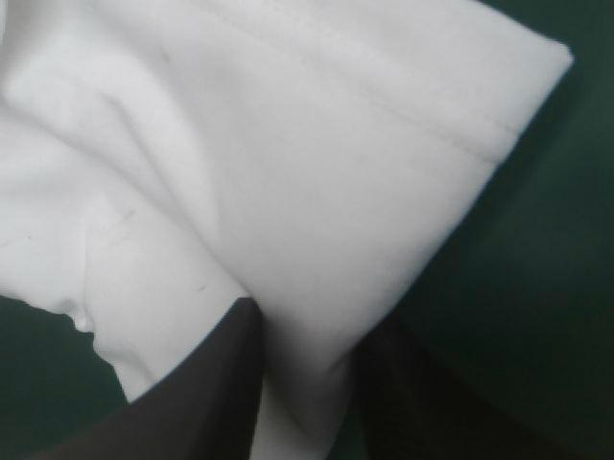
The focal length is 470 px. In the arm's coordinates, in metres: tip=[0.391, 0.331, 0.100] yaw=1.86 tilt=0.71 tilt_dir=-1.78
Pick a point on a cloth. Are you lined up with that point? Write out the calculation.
Cloth: pixel (201, 146)
Spot straight below the gripper: (311, 332)
Gap right in the picture ≈ -0.025 m
Gap up in the picture ≈ 0.047 m
Picture right, in the arm's axes = (cos(yaw), sin(yaw)) = (cos(1.86), sin(1.86)) = (-0.285, 0.958)
Picture up, in the arm's axes = (-sin(yaw), cos(yaw)) = (-0.958, -0.285)
Move = gap right × picture right + gap up × picture up = -0.025 × (-0.285, 0.958) + 0.047 × (-0.958, -0.285) = (-0.038, -0.037) m
Target = tip + move = (0.391, 0.331) + (-0.038, -0.037) = (0.353, 0.294) m
Length of the move = √((-0.038)² + (-0.037)²) = 0.053 m
Lined up (within 0.02 m)? 0.053 ≥ 0.02, so no
